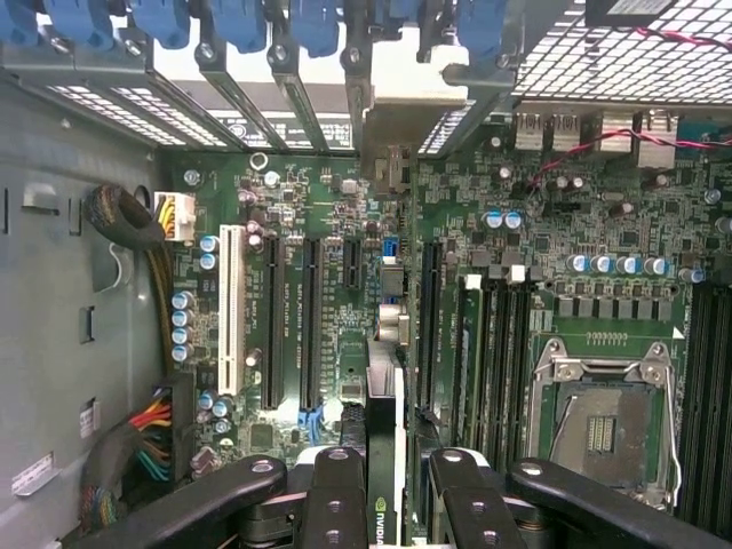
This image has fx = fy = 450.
What's the depth to the spot at column 402, row 248?
a) 48.8 cm
b) 11.3 cm
c) 23.5 cm
Answer:
c)
What's the depth to the spot at column 676, row 73?
a) 16.2 cm
b) 73.5 cm
c) 34.5 cm
d) 156.4 cm
Answer:
a)
What's the depth to the spot at column 654, row 459?
a) 24.1 cm
b) 11.9 cm
Answer:
a)
What's the depth to the spot at column 591, row 247?
a) 44.9 cm
b) 23.4 cm
Answer:
b)
